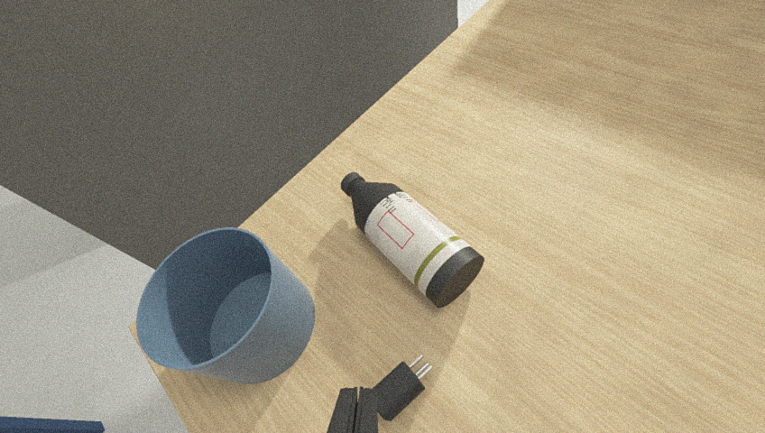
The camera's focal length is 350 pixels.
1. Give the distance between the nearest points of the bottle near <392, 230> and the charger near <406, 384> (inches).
1.9 inches
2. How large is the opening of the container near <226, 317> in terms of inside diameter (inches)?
5.1 inches
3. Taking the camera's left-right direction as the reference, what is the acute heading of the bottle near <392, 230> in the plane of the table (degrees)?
50 deg
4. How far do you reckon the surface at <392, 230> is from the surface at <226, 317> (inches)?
9.0 inches
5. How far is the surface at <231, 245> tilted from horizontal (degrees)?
89 deg
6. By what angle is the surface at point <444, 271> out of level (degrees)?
19 deg
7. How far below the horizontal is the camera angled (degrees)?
56 deg
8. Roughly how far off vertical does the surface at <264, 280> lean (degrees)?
90 deg
